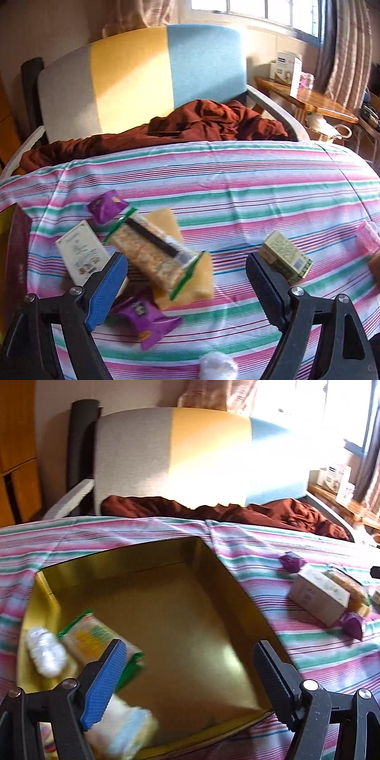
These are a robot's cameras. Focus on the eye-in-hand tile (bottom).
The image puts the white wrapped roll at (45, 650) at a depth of 7.0 inches.
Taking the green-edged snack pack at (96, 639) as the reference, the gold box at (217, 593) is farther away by 4.0 inches.
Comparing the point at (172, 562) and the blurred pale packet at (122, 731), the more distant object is the point at (172, 562).
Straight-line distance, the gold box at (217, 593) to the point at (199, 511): 11.8 inches.
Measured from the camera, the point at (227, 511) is 20.3 inches away.
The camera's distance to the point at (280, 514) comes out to 25.3 inches.
